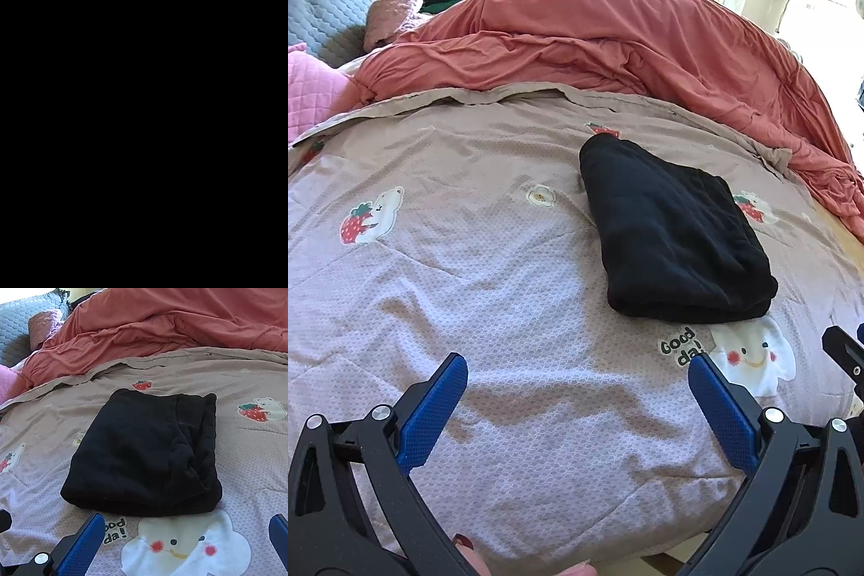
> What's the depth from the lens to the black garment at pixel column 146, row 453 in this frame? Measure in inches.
Around 9.9 inches
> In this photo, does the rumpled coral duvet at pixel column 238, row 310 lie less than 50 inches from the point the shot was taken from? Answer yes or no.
Yes
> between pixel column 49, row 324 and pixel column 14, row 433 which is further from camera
Pixel column 49, row 324
